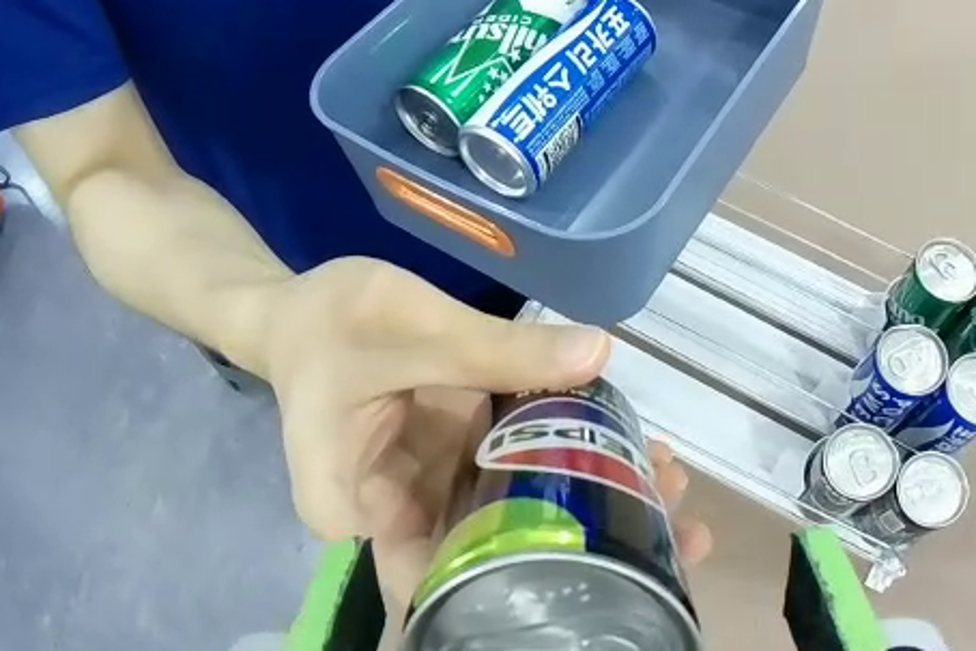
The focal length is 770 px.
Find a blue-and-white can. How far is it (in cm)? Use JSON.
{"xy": [527, 127], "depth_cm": 38.5}
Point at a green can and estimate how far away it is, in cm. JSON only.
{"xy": [512, 26], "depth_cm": 42.2}
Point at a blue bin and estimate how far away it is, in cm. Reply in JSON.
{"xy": [590, 246], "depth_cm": 32.0}
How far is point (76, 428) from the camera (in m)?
1.57
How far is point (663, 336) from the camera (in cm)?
65.3
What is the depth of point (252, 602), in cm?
141.1
